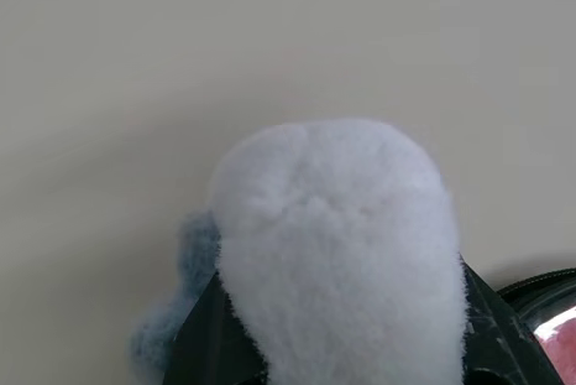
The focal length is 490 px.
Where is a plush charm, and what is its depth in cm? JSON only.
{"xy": [340, 270], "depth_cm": 6.4}
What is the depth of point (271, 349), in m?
0.065
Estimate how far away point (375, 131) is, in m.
0.075
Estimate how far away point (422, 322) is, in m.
0.062
